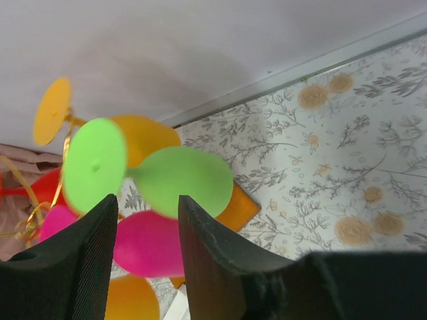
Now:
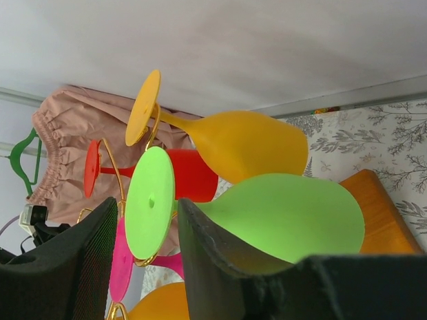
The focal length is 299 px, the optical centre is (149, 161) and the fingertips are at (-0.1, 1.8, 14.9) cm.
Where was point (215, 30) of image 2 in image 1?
[90, 59]
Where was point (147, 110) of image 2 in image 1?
[56, 114]
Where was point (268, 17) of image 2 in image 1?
[131, 47]
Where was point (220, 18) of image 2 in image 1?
[95, 47]
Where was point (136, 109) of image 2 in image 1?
[41, 114]
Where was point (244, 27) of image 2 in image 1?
[113, 56]
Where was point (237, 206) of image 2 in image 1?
[159, 169]
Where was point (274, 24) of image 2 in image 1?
[135, 54]
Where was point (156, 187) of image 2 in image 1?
[100, 153]
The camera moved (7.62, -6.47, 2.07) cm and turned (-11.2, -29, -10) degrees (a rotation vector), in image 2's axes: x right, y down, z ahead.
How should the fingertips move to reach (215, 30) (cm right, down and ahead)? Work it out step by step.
In image 1: (90, 59)
Lens distortion: small
With the camera's turn undone = (90, 59) rotated by (11.2, 29, 10) degrees = (275, -16)
Parallax in x = 275 − 215 = 60 px
Pixels from centre = 275 − 149 = 126 px
Depth = (focal length × move right − pixels from centre × move ahead) / parallax = (299 × 7.62 − 126 × 2.07) / 60 = (2278.38 − 260.82) / 60 = 2017.56 / 60 = 33.6 cm
Right of the camera = (x − centre x) × depth / focal length = (215 − 149) × 33.6 / 299 = 7.4 cm
Down from the camera = (y − centre y) × depth / focal length = (30 − 161) × 33.6 / 299 = -14.7 cm
From the fingertips = (right, down, depth) − fingertips = (7.4, -14.7, 33.6) − (-0.1, 1.8, 14.9) = (7.5, -16.5, 18.7) cm
If I closed now, would that point be between the fingertips? no
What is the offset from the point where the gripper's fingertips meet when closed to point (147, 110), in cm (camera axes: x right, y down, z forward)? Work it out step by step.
In image 1: (56, 114)
Lens distortion: small
With the camera's turn undone = (56, 114) rotated by (11.2, 29, 10) degrees = (225, 49)
Parallax in x = 225 − 147 = 78 px
Pixels from centre = 225 − 149 = 76 px
Depth = (focal length × move right − pixels from centre × move ahead) / parallax = (299 × 7.62 − 76 × 2.07) / 78 = (2278.38 − 157.32) / 78 = 2121.06 / 78 = 27.2 cm
Right of the camera = (x − centre x) × depth / focal length = (147 − 149) × 27.2 / 299 = -0.2 cm
Down from the camera = (y − centre y) × depth / focal length = (110 − 161) × 27.2 / 299 = -4.6 cm
From the fingertips = (right, down, depth) − fingertips = (-0.2, -4.6, 27.2) − (-0.1, 1.8, 14.9) = (-0.1, -6.4, 12.3) cm
If I closed now, would that point be between the fingertips? no
